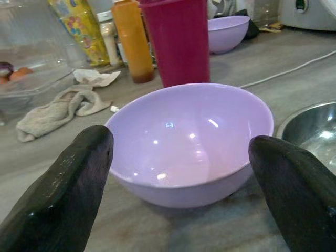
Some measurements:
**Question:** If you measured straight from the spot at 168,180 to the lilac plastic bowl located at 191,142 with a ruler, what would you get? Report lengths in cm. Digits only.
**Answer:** 4.8

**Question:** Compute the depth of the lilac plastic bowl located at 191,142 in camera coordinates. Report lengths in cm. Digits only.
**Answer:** 21.8

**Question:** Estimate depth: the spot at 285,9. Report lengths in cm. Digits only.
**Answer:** 54.0

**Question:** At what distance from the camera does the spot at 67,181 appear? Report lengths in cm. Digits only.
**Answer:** 6.0

